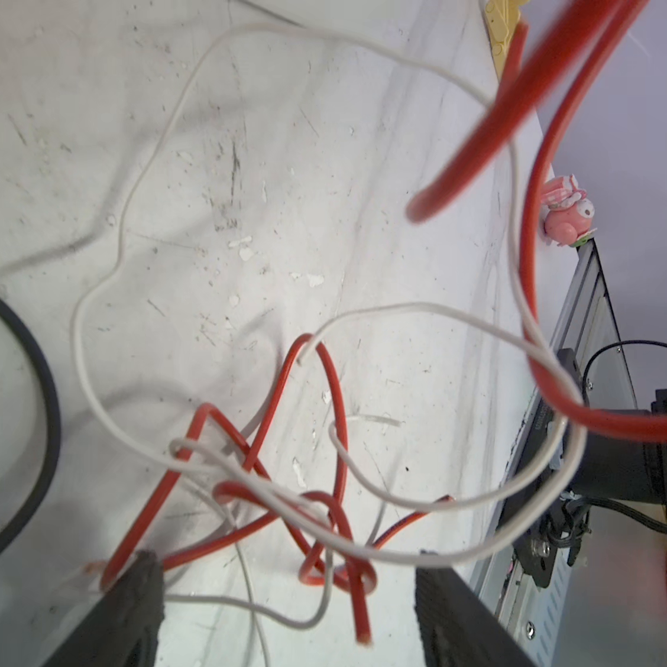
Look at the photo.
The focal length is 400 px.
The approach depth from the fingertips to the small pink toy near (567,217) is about 31.0 centimeters.
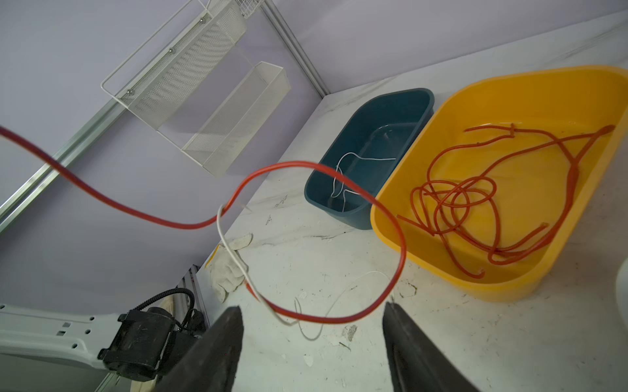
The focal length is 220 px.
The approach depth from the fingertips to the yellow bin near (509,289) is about 4.8 centimeters.
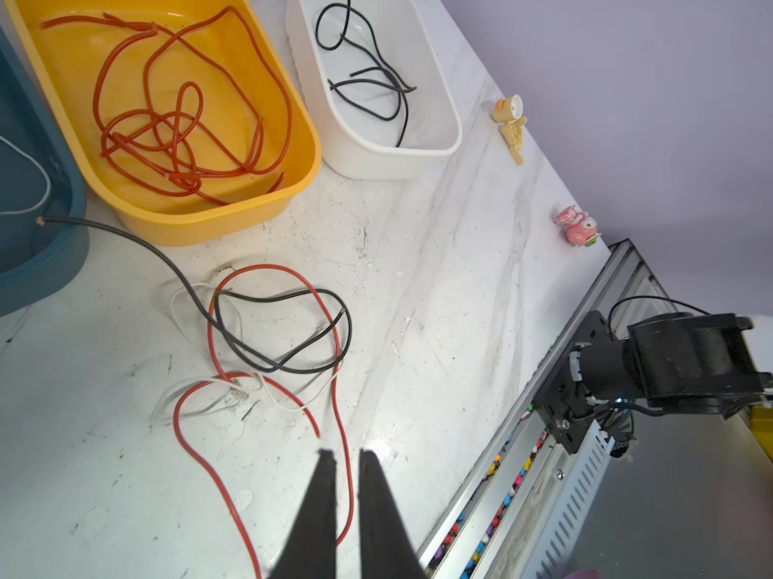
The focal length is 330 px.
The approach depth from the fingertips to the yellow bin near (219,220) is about 16.2 centimeters.
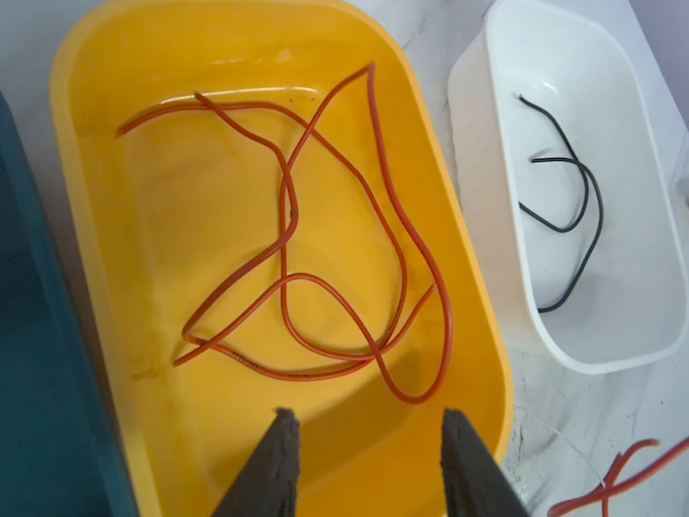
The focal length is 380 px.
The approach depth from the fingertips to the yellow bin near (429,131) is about 14.4 centimeters.
